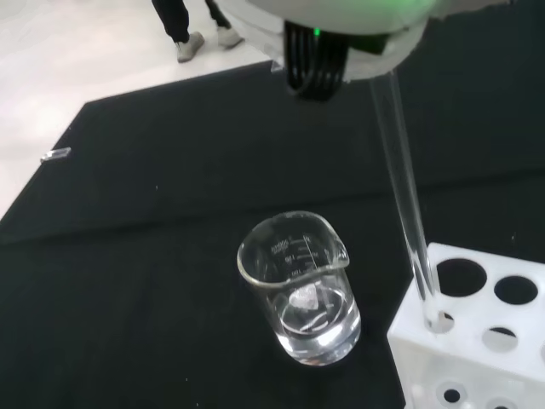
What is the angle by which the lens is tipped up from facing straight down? 52°
